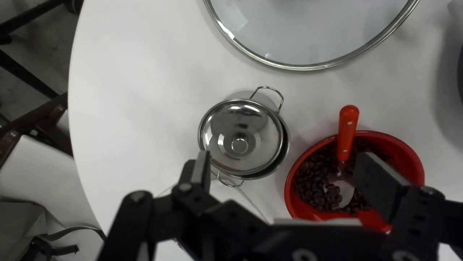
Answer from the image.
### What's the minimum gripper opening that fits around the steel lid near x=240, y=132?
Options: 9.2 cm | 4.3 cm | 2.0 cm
9.2 cm

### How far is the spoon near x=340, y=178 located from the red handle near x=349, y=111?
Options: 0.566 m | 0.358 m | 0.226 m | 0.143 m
0.143 m

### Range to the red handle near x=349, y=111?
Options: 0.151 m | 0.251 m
0.251 m

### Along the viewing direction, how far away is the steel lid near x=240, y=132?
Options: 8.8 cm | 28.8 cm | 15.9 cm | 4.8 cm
28.8 cm

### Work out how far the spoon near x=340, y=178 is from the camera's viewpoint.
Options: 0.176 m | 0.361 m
0.361 m

